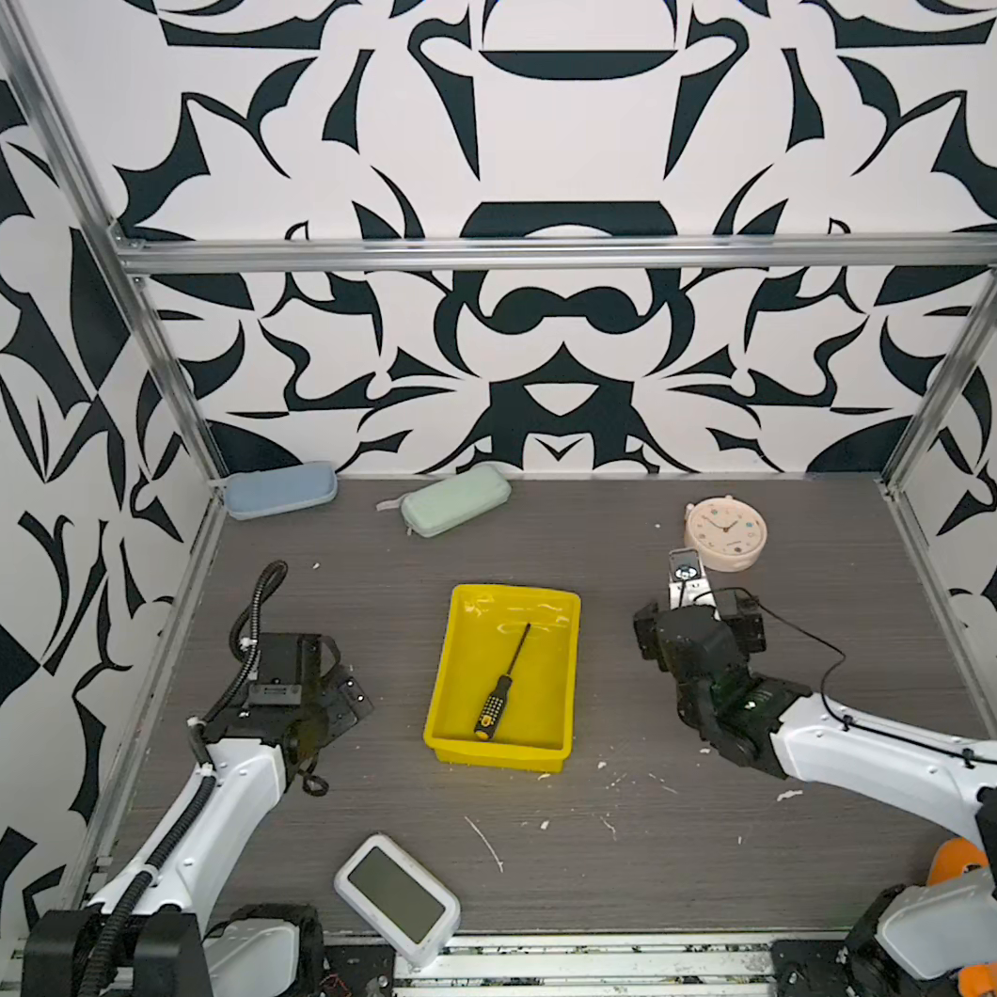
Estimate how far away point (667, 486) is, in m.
1.25
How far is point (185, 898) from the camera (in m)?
0.44
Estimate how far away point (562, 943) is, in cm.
78.5
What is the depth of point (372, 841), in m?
0.81
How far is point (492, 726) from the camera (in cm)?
91.5
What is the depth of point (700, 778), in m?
0.91
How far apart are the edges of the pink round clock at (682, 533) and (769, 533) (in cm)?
14.0
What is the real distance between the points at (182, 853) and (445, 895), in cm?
36.8
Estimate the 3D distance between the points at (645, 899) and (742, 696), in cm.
29.4
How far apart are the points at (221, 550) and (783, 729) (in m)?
0.97
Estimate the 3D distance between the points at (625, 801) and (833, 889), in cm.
25.2
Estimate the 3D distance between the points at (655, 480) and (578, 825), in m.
0.64
